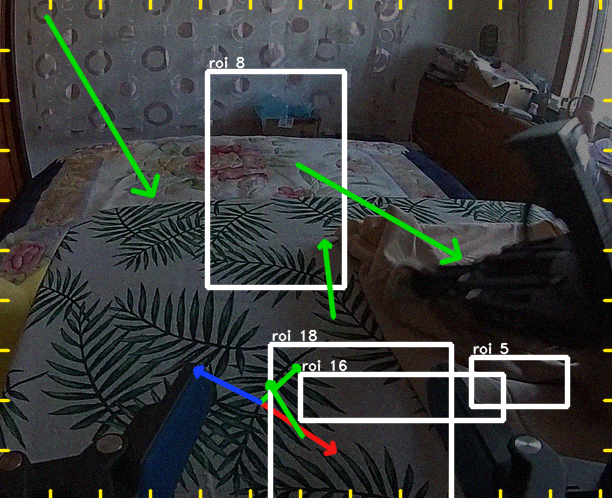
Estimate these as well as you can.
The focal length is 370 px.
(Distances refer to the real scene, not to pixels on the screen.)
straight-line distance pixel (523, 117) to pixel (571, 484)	187.9 centimetres.
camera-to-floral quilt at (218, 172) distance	108.0 centimetres.
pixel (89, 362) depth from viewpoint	21.9 centimetres.
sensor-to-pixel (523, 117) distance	150.2 centimetres.
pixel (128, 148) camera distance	116.5 centimetres.
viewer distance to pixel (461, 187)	124.0 centimetres.
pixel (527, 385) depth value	20.8 centimetres.
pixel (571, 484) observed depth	5.5 centimetres.
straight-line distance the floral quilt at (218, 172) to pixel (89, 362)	91.9 centimetres.
